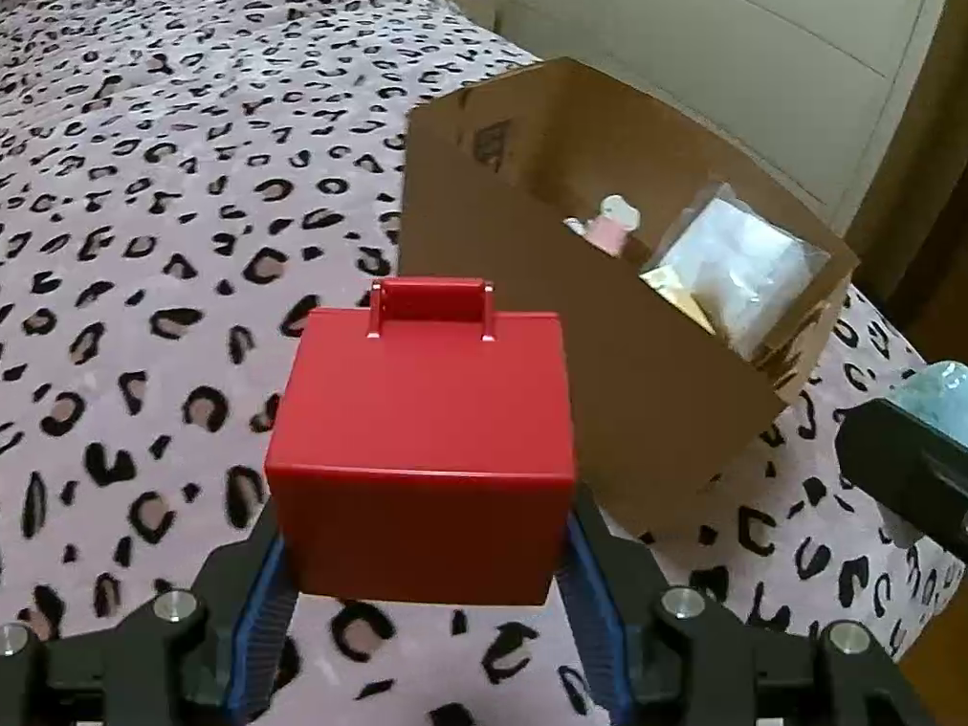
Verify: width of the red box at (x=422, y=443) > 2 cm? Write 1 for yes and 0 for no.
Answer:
1
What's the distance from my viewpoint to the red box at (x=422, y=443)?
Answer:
88 mm
